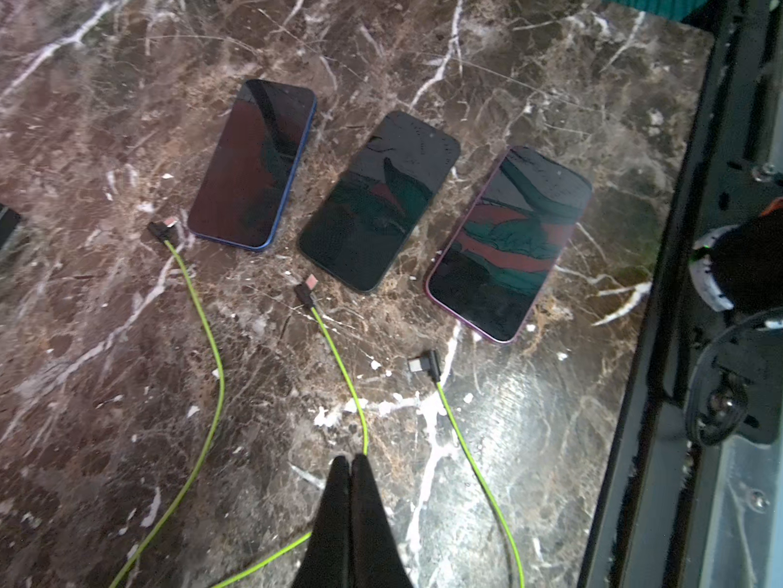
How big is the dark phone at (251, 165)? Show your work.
Real size ≈ 14.6 cm
Endpoints: (225, 243), (279, 83)
Apparent size = √((279 - 225)² + (243 - 83)²) = 169 px
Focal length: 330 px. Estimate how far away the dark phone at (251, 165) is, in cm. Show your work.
Depth = focal length · real size / apparent size = 330 · 14.6 / 169 = 28.5 cm
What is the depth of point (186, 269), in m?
0.256
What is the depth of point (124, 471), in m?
0.216
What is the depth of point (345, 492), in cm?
7.8
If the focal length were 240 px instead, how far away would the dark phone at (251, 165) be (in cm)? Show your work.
Depth = focal length · real size / apparent size = 240 · 14.6 / 169 = 20.7 cm
